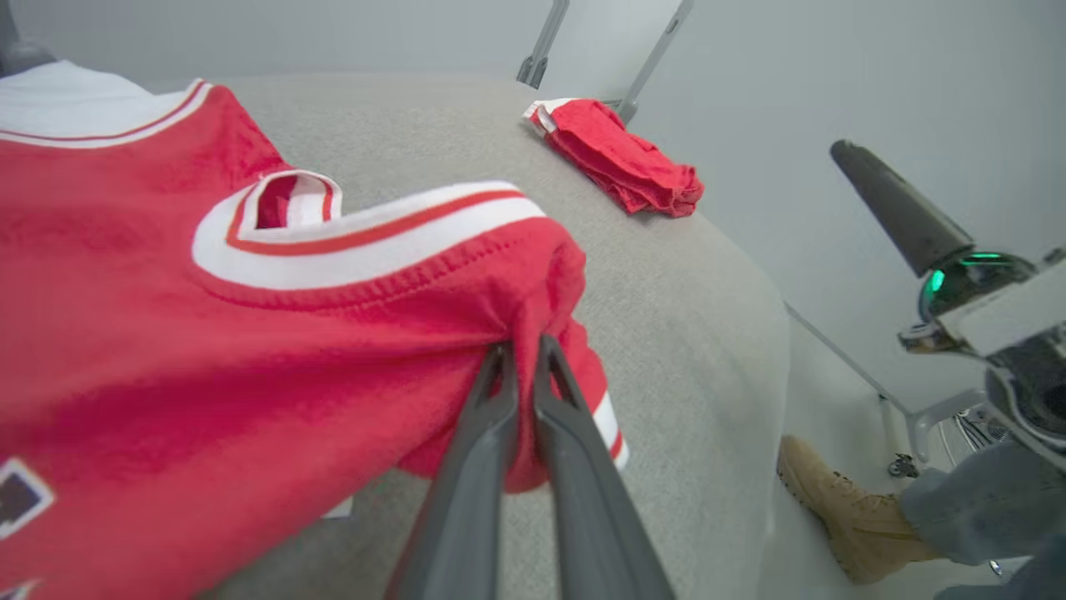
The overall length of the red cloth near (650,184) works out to 20.2 centimeters.
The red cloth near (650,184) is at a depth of 36.8 centimeters.
